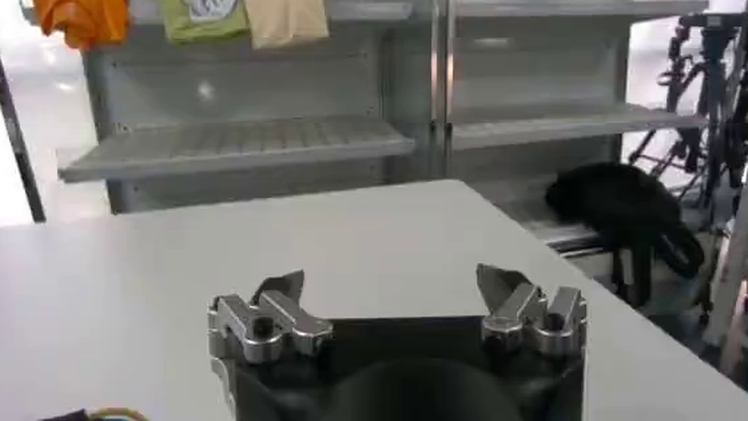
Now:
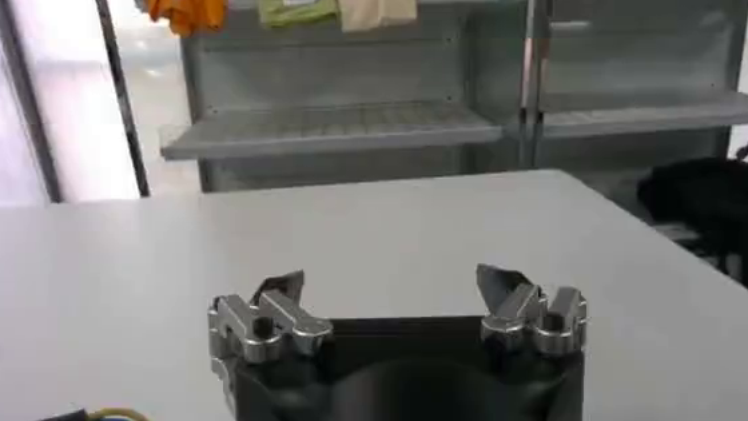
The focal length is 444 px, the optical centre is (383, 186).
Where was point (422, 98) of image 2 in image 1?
[341, 112]
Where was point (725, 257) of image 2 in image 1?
[619, 251]
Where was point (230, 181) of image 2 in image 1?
[142, 201]
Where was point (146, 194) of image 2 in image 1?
[42, 219]
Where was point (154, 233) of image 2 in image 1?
[37, 262]
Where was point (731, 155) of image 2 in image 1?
[624, 160]
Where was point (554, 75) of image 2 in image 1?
[462, 90]
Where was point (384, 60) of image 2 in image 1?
[301, 76]
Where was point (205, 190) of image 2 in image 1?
[115, 211]
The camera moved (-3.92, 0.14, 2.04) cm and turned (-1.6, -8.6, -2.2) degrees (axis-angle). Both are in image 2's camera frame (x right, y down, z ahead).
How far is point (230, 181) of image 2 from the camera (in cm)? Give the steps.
In image 1: (142, 201)
Lens distortion: small
With the camera's turn undone = (142, 201) rotated by (1.6, 8.6, 2.2) degrees = (222, 181)
Parallax in x = 222 − 230 = -8 px, too small to triangulate
Estimated depth ≈ 154.2 cm
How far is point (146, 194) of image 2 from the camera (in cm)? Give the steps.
In image 1: (42, 219)
Lens distortion: small
With the camera's turn undone = (42, 219) rotated by (1.6, 8.6, 2.2) degrees = (137, 193)
Parallax in x = 137 − 146 = -9 px, too small to triangulate
Estimated depth ≈ 107.4 cm
